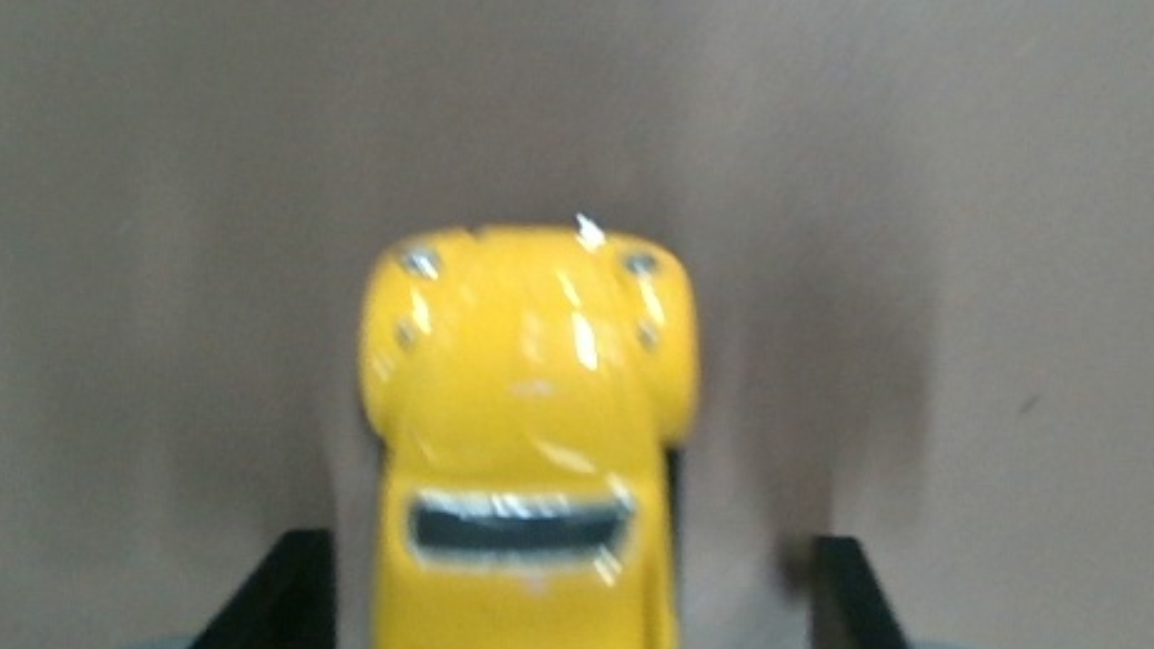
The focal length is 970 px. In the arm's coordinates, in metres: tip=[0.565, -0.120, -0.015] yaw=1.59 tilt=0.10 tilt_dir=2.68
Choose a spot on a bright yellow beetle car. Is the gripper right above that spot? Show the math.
Bright yellow beetle car: at (526, 513)
Where the gripper would land: (579, 567)
Offset right in the image: about -0.005 m
Offset up in the image: about 0.026 m
Image right, in the arm's axes = (cos(yaw), sin(yaw)) = (cos(1.59), sin(1.59)) = (-0.019, 1.000)
Image up, in the arm's axes = (-sin(yaw), cos(yaw)) = (-1.000, -0.019)
Move = offset right * image right + offset up * image up = -0.005 * (-0.019, 1.000) + 0.026 * (-1.000, -0.019) = (-0.026, -0.005) m
Goal = tip + move = (0.565, -0.120) + (-0.026, -0.005) = (0.539, -0.125) m
Length of the move = sqrt((-0.026)^2 + (-0.005)^2) = 0.026 m
Lined up (within 0.02 m)? 0.026 >= 0.02, so no
